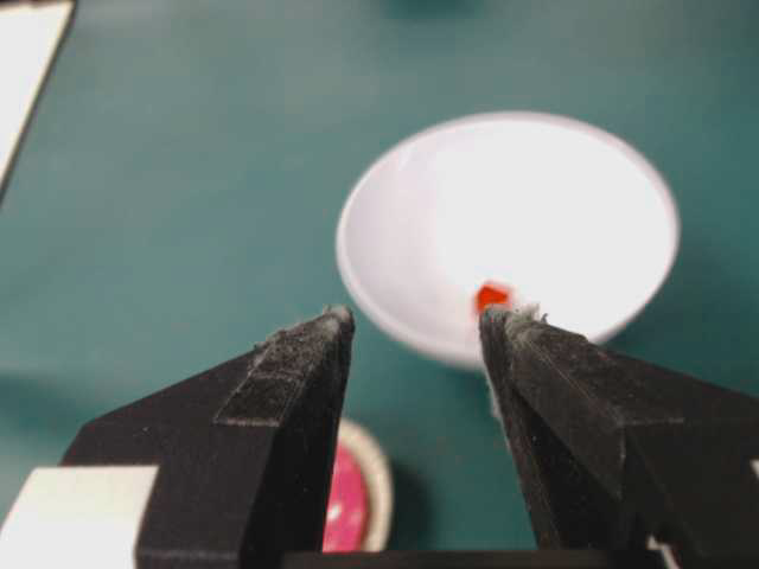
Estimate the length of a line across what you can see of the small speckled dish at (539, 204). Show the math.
Actual size ≈ 16.3 cm
Edge pixels: (339, 270), (673, 199)
Apparent size = √((673 - 339)² + (270 - 199)²) = 341 px
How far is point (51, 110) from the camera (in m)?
0.598
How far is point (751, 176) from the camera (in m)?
0.449
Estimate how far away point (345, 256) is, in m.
0.356
